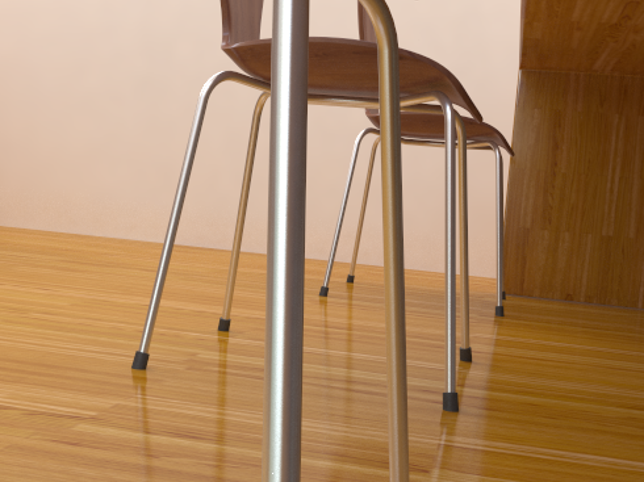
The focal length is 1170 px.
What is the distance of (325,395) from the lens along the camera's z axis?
1308mm

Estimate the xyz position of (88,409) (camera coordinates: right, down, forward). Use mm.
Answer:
(-224, 162, 1106)

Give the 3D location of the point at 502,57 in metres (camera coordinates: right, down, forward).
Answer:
(0.53, -0.54, 3.48)

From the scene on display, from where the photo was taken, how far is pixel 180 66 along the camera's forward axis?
364 cm

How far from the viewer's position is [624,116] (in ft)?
9.42

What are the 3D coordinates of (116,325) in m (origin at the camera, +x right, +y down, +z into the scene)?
(-0.30, 0.12, 1.70)

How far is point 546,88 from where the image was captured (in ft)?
9.51

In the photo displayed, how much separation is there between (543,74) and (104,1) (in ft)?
4.92

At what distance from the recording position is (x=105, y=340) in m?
1.54

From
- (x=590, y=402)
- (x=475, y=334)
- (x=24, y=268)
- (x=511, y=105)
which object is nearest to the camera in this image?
(x=590, y=402)

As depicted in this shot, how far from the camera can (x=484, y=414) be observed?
130 centimetres

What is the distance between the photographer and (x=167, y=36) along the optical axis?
3.64 metres

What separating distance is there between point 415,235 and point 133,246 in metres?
0.85

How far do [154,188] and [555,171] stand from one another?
4.39ft

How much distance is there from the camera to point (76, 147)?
3706mm

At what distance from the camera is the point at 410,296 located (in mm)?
2650

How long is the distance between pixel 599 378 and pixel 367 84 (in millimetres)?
559

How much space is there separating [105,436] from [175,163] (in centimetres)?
270

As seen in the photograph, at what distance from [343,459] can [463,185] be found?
707 millimetres

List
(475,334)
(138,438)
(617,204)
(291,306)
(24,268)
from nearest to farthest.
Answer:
(291,306) → (138,438) → (475,334) → (24,268) → (617,204)

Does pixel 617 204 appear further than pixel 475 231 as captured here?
No

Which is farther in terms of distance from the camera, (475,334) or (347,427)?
(475,334)

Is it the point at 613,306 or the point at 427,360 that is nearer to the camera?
the point at 427,360
